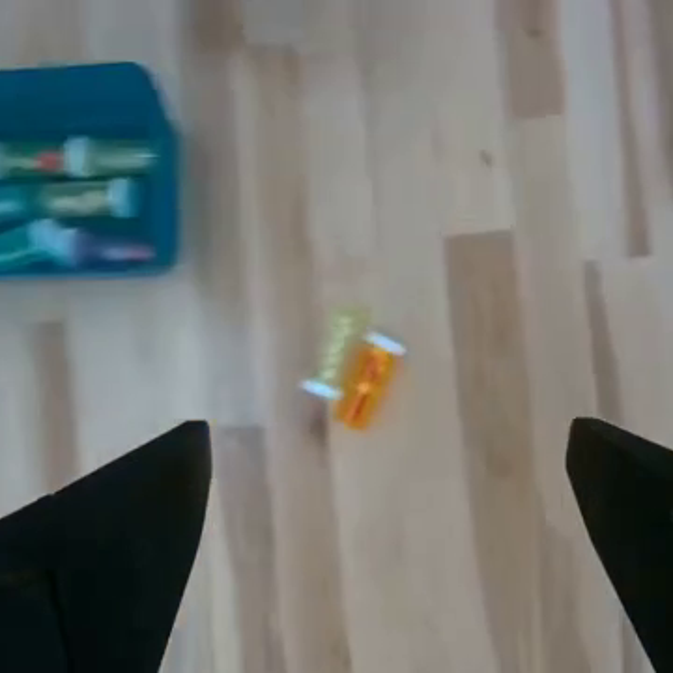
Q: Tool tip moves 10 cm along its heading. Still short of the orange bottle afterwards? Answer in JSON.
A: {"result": true}
